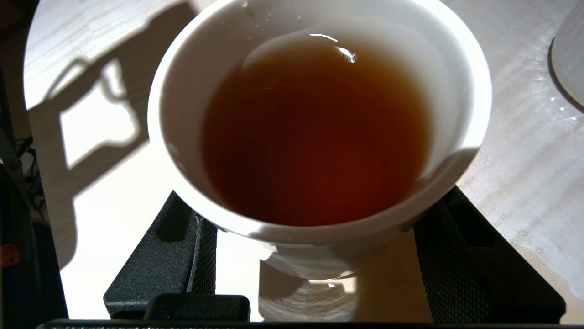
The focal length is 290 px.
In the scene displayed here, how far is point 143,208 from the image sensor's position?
185mm

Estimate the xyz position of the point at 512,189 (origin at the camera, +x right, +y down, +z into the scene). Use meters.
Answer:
(0.111, 0.012, 0.146)

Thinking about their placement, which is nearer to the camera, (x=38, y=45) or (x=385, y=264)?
(x=385, y=264)

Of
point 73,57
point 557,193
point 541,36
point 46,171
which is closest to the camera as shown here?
point 557,193

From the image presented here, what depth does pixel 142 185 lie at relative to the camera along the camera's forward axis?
0.19 metres

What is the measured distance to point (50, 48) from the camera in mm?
275

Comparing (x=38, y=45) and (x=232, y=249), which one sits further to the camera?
(x=38, y=45)

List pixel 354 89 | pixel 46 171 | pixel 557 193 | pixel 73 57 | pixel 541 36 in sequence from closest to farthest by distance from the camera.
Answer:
pixel 354 89 < pixel 557 193 < pixel 541 36 < pixel 46 171 < pixel 73 57

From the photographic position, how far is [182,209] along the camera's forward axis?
83mm

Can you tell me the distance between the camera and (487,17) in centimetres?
18.4

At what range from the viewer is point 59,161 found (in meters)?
0.22

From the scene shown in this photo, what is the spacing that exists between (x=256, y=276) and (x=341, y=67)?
115mm

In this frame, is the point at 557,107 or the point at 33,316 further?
the point at 33,316

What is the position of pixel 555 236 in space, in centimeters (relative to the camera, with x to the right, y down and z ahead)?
(12.2, 3.3, 13.4)

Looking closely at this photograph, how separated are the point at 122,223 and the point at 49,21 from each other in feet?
0.84

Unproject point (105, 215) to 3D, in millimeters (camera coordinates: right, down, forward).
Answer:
(-122, 33, 189)

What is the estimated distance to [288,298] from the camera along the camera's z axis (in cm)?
14.9

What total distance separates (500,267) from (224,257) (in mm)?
132

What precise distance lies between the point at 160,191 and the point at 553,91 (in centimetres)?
23.8

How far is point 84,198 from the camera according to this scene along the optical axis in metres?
0.20

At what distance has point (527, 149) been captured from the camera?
152mm

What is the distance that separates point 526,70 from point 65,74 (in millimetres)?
348

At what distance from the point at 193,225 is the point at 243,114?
0.149ft
